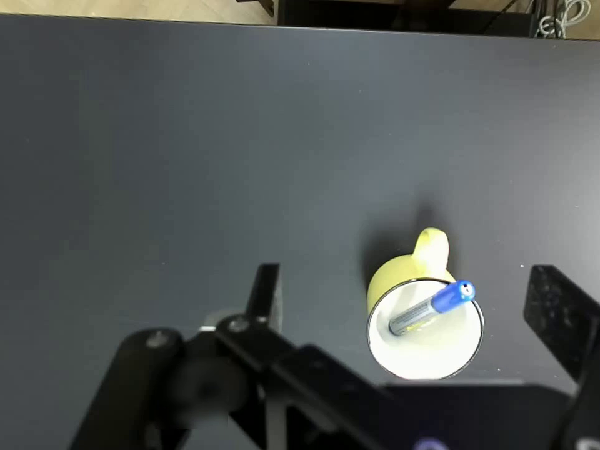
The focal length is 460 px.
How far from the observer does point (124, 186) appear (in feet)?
1.511

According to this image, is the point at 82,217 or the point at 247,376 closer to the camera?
the point at 247,376

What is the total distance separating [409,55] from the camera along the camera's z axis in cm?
40.7

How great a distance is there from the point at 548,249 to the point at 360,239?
0.183 metres

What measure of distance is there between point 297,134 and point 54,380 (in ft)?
1.263

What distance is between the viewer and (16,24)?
1.412 ft

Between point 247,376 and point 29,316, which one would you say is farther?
point 29,316

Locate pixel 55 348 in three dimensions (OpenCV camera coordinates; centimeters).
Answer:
(-26.6, 13.5, 51.3)

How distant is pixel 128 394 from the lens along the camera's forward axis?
0.299ft

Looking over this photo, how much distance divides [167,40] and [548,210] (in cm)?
38.9

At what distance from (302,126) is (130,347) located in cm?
34.9

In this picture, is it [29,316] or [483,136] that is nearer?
[483,136]

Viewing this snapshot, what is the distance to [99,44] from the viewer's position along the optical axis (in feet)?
1.405

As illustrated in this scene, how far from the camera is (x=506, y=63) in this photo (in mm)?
401

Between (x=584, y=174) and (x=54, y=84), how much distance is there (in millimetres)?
503

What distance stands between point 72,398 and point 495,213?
1.634ft

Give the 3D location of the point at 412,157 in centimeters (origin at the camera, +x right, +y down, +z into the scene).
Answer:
(10.7, -6.3, 42.9)

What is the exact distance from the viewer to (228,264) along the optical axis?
47.2cm

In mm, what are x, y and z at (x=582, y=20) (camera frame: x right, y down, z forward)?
(692, -500, 1094)

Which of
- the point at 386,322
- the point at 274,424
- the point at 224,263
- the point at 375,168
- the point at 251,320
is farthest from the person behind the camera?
the point at 224,263

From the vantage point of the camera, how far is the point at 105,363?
0.513 metres

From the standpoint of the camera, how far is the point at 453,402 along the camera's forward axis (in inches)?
3.49

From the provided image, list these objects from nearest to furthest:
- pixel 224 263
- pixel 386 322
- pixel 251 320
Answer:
pixel 251 320, pixel 386 322, pixel 224 263
